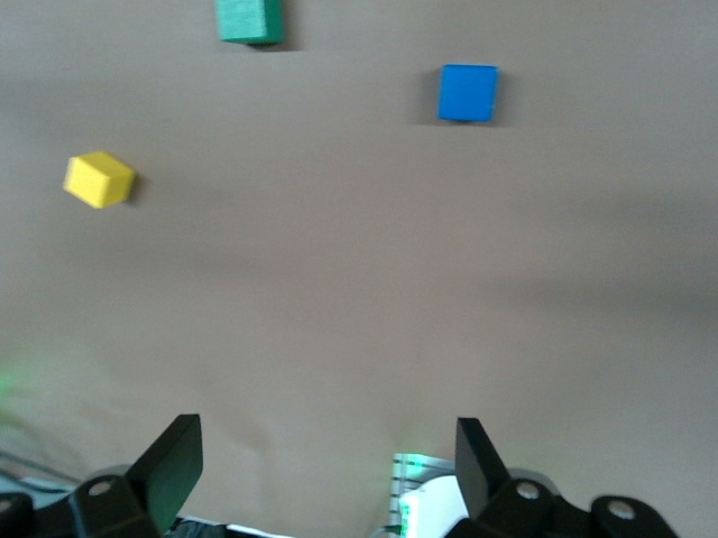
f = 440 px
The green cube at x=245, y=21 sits 43.1 cm from the camera.
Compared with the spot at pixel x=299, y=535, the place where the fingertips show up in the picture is higher.
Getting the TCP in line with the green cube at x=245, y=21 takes 10.3 cm left and 27.6 cm up.
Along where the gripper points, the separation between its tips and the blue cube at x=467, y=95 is 27.8 cm.
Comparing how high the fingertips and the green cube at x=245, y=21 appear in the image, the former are lower.
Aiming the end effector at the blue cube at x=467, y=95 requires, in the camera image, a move up.
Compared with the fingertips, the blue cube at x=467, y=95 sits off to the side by 11.5 cm right.
